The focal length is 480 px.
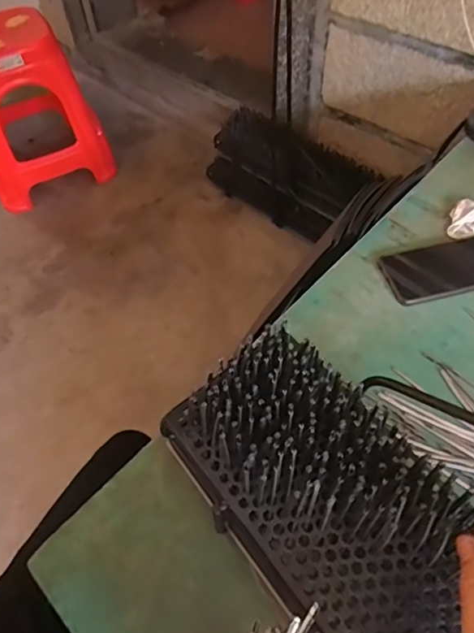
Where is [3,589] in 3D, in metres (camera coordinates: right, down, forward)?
(-0.235, 0.271, 0.509)

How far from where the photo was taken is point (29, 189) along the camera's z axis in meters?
1.562

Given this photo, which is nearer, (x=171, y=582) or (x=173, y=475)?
(x=171, y=582)

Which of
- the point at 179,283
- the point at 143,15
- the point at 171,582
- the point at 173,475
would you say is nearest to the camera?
the point at 171,582

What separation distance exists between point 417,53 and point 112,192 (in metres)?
1.013

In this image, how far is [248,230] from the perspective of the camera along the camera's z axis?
144.3cm

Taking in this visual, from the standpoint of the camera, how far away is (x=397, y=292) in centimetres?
58.5

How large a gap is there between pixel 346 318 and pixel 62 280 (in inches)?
43.88

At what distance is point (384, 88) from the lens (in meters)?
1.101

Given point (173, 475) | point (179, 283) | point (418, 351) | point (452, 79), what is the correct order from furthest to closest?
point (179, 283) > point (452, 79) > point (418, 351) > point (173, 475)

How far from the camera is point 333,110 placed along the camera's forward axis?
1255 mm

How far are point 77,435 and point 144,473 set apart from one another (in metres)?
0.753

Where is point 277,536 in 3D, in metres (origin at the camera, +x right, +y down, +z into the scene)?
(0.029, 0.159, 0.368)

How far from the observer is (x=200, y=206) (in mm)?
1505

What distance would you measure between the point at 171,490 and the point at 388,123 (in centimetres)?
103.9

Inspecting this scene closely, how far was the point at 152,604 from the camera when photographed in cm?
41.4

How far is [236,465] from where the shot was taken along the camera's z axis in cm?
39.5

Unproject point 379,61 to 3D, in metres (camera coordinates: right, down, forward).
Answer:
(0.328, -0.589, 1.070)

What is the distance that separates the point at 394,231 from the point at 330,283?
13.2cm

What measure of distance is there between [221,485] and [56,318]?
1.058 meters

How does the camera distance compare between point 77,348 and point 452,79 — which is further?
point 77,348

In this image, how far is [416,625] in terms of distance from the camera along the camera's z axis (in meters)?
0.338

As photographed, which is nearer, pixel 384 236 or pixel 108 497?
pixel 108 497
